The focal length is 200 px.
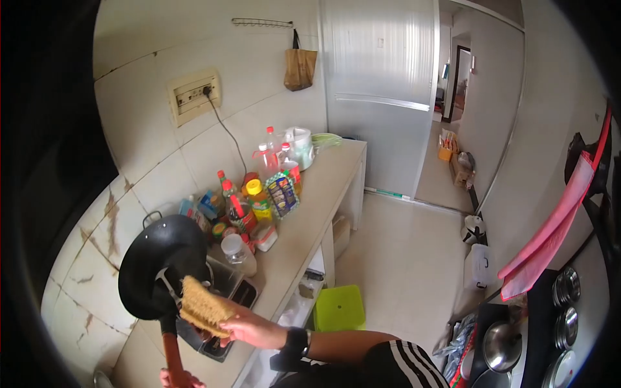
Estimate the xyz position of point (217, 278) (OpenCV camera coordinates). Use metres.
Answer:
(-0.326, 0.234, 0.518)

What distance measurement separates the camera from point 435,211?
5.736 feet

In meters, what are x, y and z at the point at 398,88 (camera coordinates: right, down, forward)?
(0.577, -0.877, 1.280)

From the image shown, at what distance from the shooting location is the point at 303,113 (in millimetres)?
1404

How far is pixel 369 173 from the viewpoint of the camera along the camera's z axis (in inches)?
78.93

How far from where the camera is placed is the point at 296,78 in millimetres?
1038

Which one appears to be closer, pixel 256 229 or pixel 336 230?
pixel 256 229

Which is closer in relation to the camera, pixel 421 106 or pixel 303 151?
pixel 303 151

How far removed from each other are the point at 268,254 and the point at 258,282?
12.7 cm

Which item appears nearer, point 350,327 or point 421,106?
point 350,327

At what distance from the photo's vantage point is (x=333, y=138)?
1.242 meters

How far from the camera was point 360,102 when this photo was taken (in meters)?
1.498

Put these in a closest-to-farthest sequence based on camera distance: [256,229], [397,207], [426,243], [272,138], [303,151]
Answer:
[256,229] → [272,138] → [303,151] → [426,243] → [397,207]

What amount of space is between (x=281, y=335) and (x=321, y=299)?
30.19 inches

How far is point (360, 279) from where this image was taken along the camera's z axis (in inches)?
55.63

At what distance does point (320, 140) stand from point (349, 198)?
0.482 m

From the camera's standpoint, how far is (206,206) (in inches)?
29.50

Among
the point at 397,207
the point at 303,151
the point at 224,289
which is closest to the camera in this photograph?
the point at 224,289

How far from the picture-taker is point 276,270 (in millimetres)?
642

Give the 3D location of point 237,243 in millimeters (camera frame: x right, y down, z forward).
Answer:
(-252, 122, 540)

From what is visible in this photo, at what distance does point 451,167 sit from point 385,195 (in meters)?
1.124

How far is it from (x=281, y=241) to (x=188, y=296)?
0.484 m

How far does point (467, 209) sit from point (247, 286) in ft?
6.897
